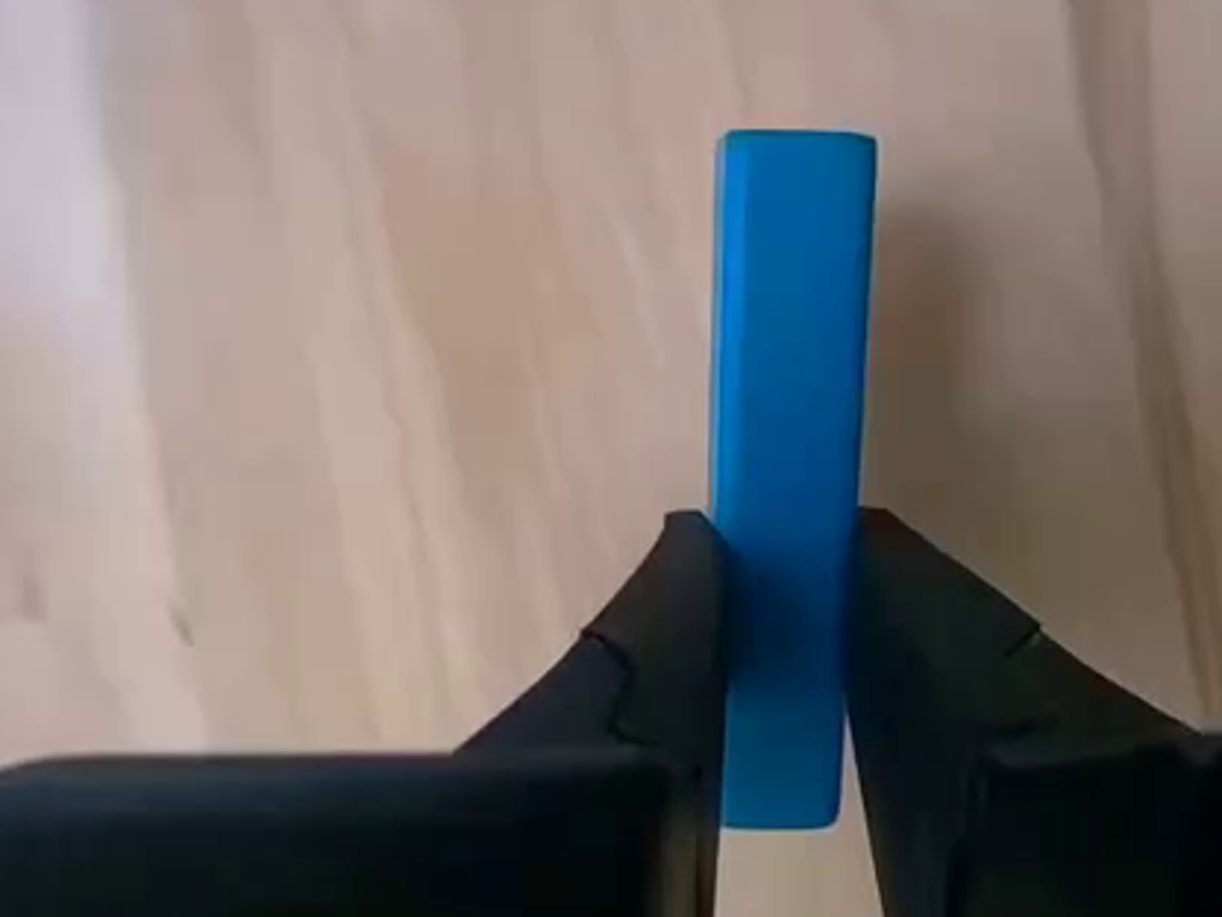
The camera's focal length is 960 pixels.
sensor-to-blue bar at <791, 174> distance (m): 0.09
the blue bar at <791, 174> longest dimension (m): 0.07
